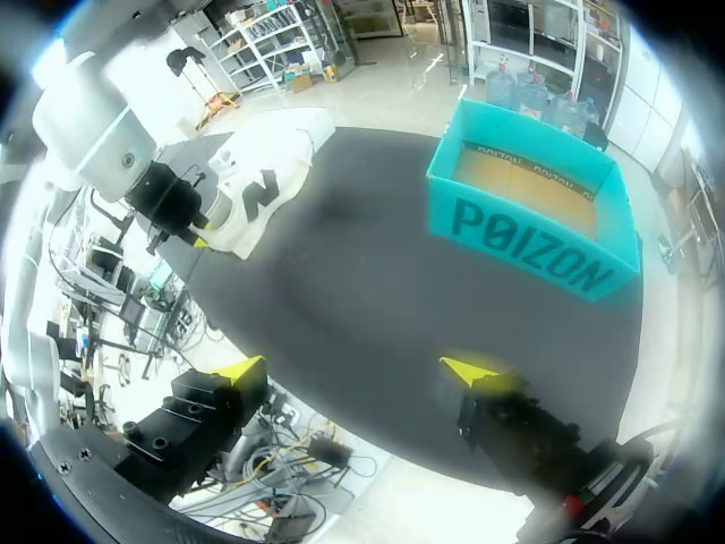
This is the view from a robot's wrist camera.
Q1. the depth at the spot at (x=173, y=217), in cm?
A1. It's 22.3 centimetres away.

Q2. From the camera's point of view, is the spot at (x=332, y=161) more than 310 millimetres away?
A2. yes

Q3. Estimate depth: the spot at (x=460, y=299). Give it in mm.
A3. The camera is 393 millimetres from the spot at (x=460, y=299).

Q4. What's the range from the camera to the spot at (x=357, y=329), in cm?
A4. Close to 42.7 centimetres.

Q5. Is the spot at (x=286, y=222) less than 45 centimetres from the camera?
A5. no

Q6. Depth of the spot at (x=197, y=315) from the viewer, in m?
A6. About 1.554 metres.

